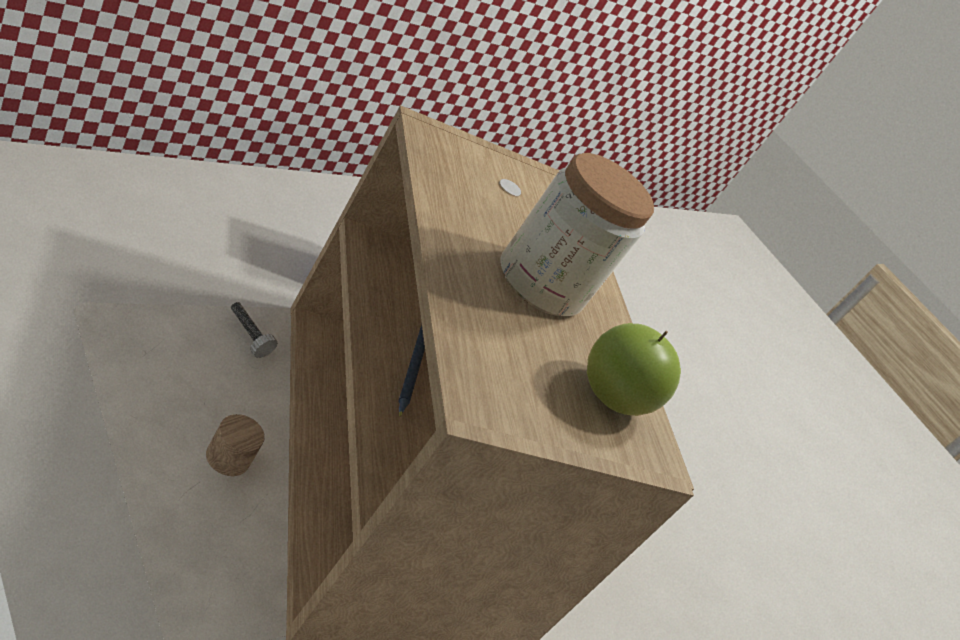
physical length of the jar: 5 in
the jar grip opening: 3 in
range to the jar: 29 in
